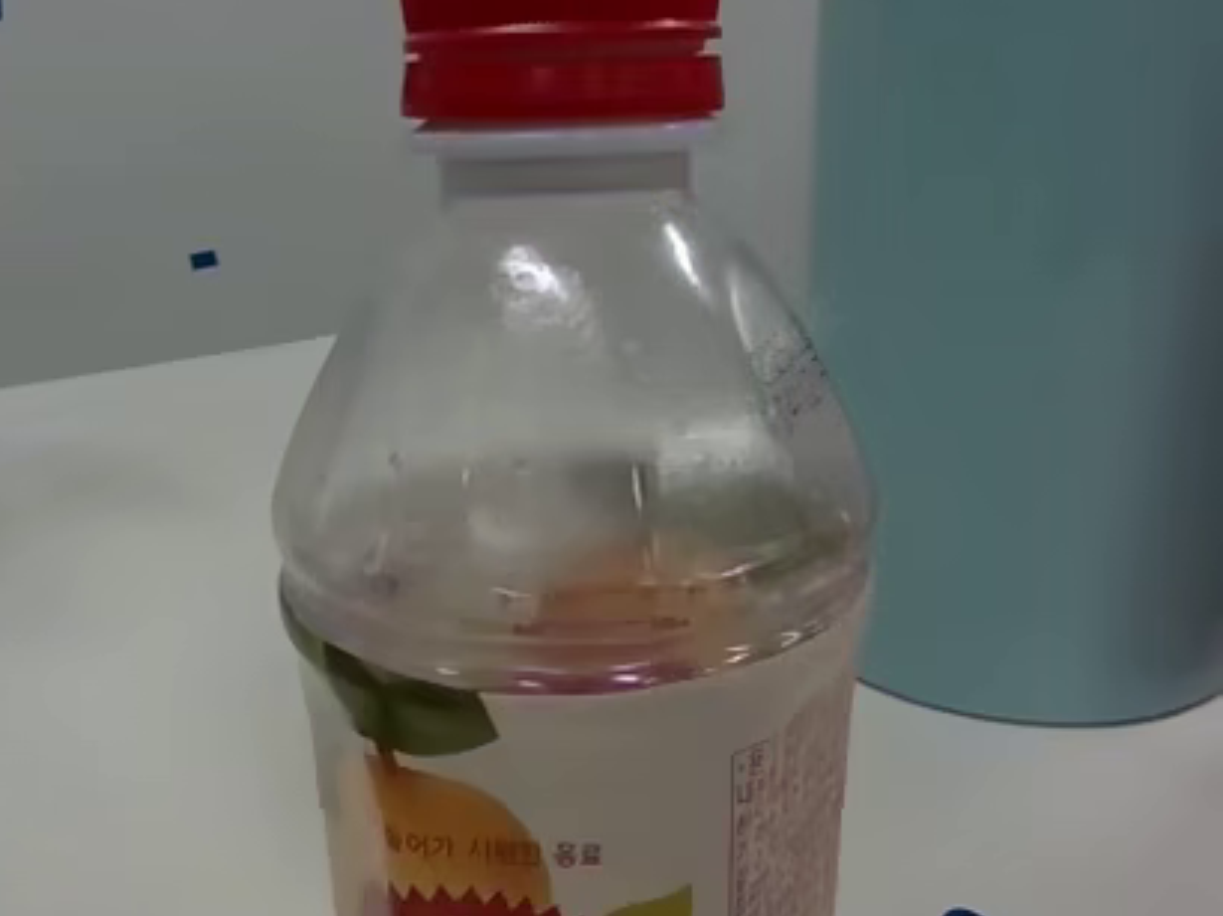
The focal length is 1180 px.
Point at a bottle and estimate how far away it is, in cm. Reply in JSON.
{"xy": [574, 705], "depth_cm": 11.0}
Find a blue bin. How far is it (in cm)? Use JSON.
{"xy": [1030, 305], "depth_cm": 30.9}
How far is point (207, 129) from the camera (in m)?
1.303
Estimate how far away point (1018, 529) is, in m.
0.335
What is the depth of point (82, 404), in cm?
77.0
